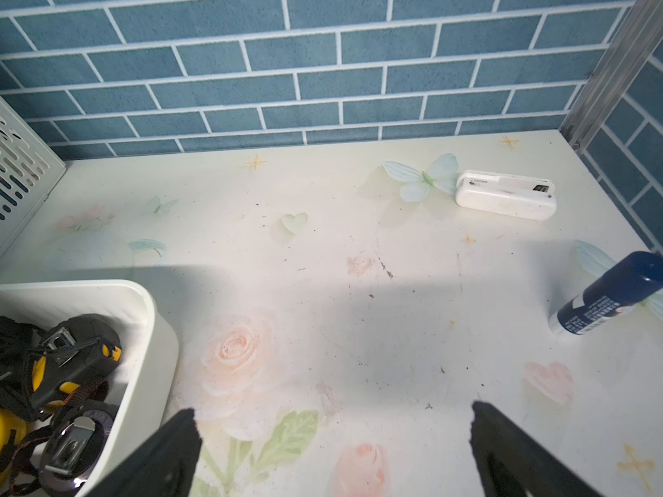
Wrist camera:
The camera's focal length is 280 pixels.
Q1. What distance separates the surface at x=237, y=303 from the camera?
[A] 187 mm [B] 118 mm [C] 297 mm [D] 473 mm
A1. [C]

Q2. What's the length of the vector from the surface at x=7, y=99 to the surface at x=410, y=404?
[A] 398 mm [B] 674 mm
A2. [B]

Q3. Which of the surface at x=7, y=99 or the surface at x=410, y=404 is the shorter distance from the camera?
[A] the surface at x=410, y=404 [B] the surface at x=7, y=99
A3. [A]

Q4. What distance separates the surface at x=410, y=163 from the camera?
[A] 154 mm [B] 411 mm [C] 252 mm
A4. [B]

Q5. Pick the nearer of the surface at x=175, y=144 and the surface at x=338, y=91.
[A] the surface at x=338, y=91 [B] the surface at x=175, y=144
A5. [A]

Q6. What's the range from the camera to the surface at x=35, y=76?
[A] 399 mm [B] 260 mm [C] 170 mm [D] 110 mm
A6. [A]

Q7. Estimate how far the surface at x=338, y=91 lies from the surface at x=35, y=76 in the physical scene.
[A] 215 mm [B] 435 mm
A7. [B]

